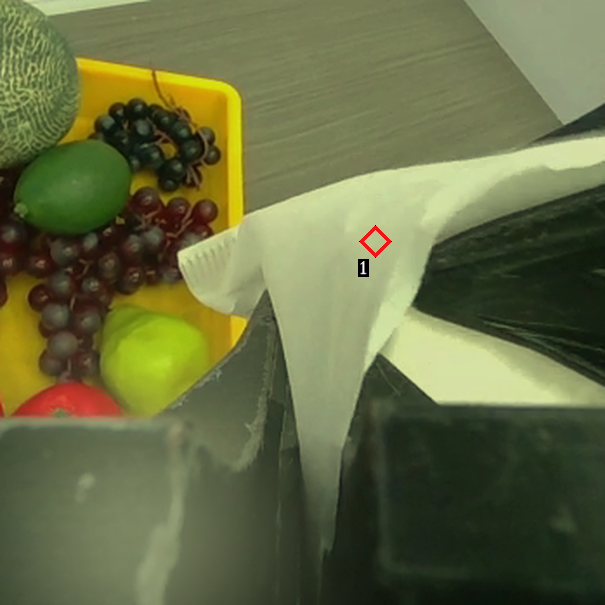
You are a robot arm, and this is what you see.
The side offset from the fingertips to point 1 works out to 12 millimetres to the right.
